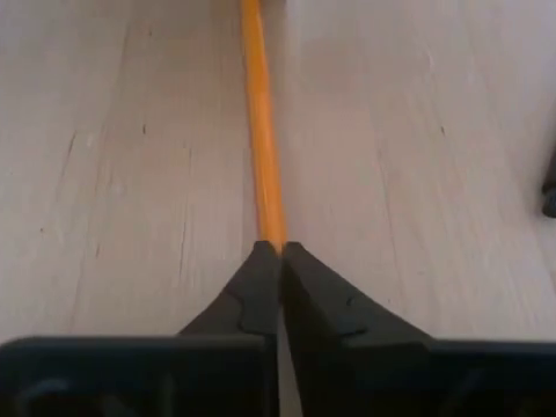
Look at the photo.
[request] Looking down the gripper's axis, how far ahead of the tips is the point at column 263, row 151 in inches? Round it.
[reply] Estimated 1 inch.
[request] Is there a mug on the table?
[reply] No, there is no mug in view.
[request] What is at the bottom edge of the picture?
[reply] It is the dark gripper with its two fingers.
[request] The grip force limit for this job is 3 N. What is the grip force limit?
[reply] The grip force limit is 3 N.
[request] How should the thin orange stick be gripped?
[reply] Close the fingers gently across its narrow width, then lift it slowly.
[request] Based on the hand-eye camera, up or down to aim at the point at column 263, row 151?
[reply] Up.
